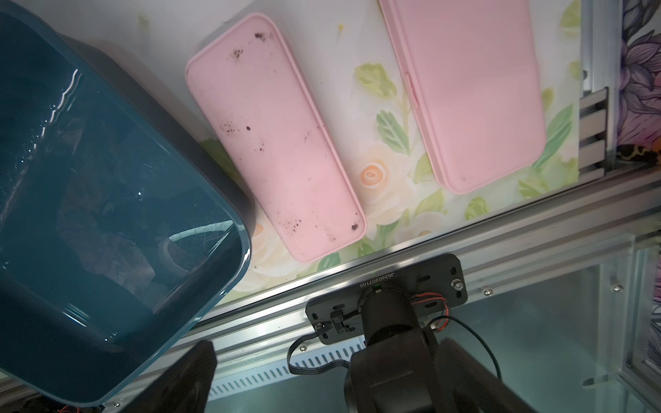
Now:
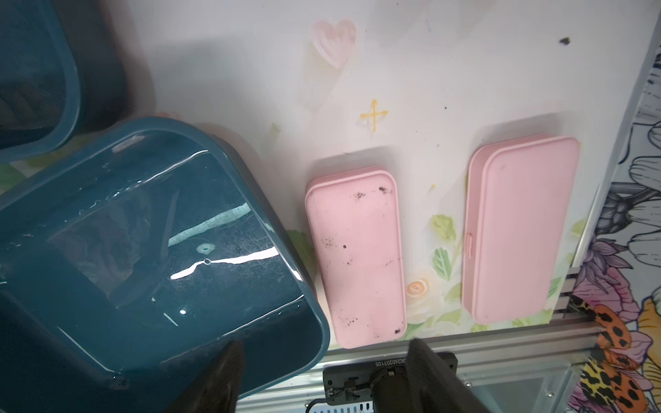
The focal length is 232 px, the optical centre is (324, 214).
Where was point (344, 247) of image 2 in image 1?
[248, 129]
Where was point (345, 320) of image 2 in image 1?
[287, 225]
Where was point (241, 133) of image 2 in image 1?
[114, 40]
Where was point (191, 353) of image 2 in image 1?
[166, 306]
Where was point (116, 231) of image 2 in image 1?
[55, 189]
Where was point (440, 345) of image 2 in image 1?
[433, 246]
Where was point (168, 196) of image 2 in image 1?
[80, 136]
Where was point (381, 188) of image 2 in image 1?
[258, 35]
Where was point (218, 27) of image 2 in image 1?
out of view
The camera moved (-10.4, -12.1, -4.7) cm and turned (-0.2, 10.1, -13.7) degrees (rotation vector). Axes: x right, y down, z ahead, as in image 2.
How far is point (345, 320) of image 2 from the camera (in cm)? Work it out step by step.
Match in image 1: (287, 225)
Lens distortion: small, but non-square pixels can throw off triangulation
Estimated depth ≈ 27.1 cm
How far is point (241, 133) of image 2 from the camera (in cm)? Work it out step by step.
Match in image 1: (114, 40)
Lens distortion: small, but non-square pixels can throw off triangulation
Estimated depth ≈ 22.2 cm
